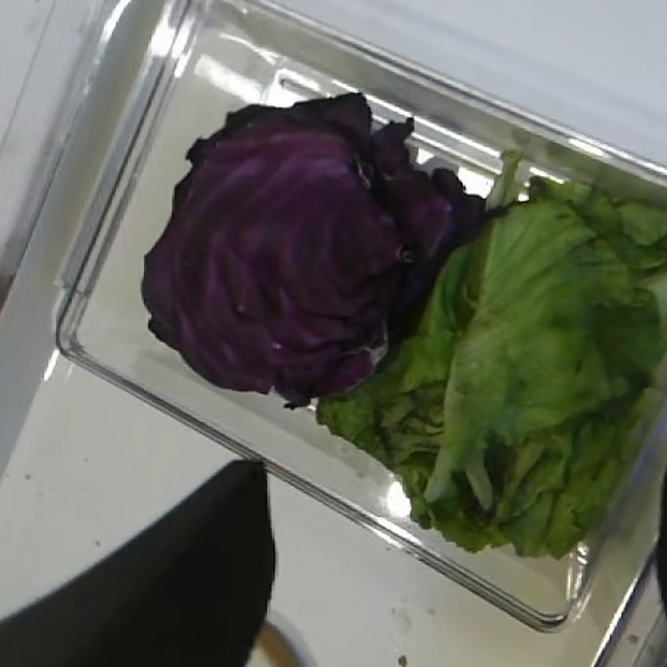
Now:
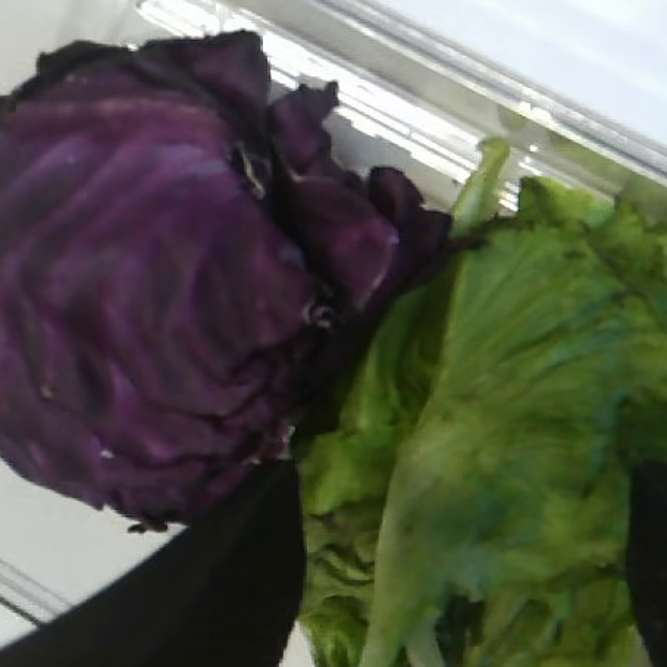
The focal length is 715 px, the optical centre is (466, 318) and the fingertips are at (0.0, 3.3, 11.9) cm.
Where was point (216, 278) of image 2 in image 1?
[344, 234]
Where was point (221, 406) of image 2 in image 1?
[348, 310]
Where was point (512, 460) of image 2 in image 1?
[529, 350]
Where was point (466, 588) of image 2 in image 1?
[503, 436]
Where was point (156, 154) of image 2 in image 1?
[305, 165]
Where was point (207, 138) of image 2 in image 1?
[336, 153]
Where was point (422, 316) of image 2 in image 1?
[468, 264]
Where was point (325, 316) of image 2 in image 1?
[409, 257]
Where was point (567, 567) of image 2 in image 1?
[568, 417]
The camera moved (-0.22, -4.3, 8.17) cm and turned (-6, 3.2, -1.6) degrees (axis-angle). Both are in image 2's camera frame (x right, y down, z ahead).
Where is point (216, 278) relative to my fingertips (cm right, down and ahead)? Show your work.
In image 1: (344, 234)
Lens distortion: small
Corrected for the turn = (344, 234) rotated by (6, -3.2, 1.6) degrees = (303, 151)
Parallax in y = 151 − 278 = -127 px
Pixels from centre = 151 − 318 = -167 px
Depth = (focal length × move down − pixels from centre × move ahead) ÷ parallax = (715 × (-4.3) − (-167) × 8.17) ÷ (-127) = (-3074.5 − (-1364.39)) ÷ (-127) = -1710.11 ÷ (-127) = 13.5 cm
Right of the camera = (x − centre x) × depth ÷ focal length = (216 − 466) × 13.5 ÷ 715 = -4.7 cm
Down from the camera = (y − centre y) × depth ÷ focal length = (278 − 318) × 13.5 ÷ 715 = -0.8 cm
From the fingertips = (right, down, depth) − fingertips = (-4.7, -0.8, 13.5) − (0.0, 3.3, 11.9) = (-4.7, -4.1, 1.6) cm
Between the fingers? no
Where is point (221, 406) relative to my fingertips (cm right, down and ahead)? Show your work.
In image 1: (348, 310)
Lens distortion: small
Corrected for the turn = (348, 310) rotated by (6, -3.2, 1.6) degrees = (307, 230)
Parallax in y = 230 − 406 = -176 px
Pixels from centre = 230 − 318 = -88 px
Depth = (focal length × move down − pixels from centre × move ahead) ÷ parallax = (715 × (-4.3) − (-88) × 8.17) ÷ (-176) = (-3074.5 − (-718.96)) ÷ (-176) = -2355.54 ÷ (-176) = 13.4 cm
Right of the camera = (x − centre x) × depth ÷ focal length = (221 − 466) × 13.4 ÷ 715 = -4.6 cm
Down from the camera = (y − centre y) × depth ÷ focal length = (406 − 318) × 13.4 ÷ 715 = 1.6 cm
From the fingertips = (right, down, depth) − fingertips = (-4.6, 1.6, 13.4) − (0.0, 3.3, 11.9) = (-4.6, -1.7, 1.5) cm
Between the fingers? no
